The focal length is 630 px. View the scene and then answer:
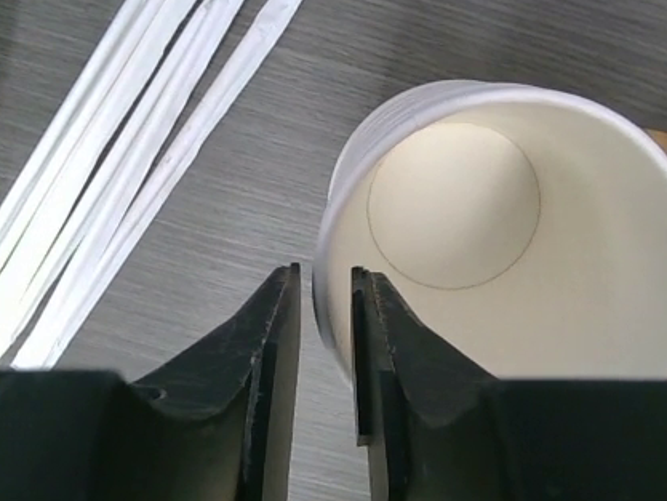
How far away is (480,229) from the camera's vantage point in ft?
0.719

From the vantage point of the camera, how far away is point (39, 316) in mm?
324

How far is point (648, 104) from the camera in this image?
0.966ft

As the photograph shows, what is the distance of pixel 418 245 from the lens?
23.2 centimetres

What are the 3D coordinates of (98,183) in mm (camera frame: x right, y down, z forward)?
(-113, -33, 301)

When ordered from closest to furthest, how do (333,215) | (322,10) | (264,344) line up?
(264,344) < (333,215) < (322,10)

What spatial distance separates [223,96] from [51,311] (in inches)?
5.52

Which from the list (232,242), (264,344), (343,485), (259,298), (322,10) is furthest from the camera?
(343,485)

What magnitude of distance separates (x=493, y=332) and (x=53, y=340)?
9.24 inches

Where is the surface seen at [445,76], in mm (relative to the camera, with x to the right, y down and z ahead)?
(53, -82, 291)

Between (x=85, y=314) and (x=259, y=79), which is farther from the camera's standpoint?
(x=85, y=314)

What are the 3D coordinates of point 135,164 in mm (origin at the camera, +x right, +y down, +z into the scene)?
(-95, -42, 298)

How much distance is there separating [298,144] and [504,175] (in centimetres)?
11.9

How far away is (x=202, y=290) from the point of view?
0.322 m

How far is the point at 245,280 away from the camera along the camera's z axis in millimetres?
320

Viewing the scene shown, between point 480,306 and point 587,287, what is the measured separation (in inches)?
1.59

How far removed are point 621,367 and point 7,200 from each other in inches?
11.04

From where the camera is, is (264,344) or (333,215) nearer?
(264,344)

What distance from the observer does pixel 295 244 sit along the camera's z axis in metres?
0.315

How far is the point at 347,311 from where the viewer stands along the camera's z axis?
0.158 meters

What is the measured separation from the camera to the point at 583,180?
0.564 feet

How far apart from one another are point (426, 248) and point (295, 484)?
187mm

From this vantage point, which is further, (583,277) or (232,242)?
(232,242)
